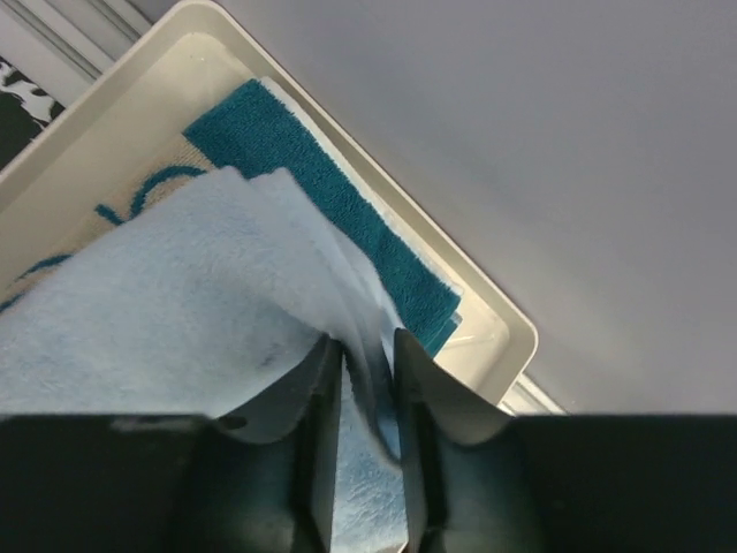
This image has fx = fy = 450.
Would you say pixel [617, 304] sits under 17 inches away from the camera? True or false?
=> True.
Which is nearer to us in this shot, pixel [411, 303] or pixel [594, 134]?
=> Pixel [594, 134].
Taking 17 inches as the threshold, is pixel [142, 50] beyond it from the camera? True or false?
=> False.
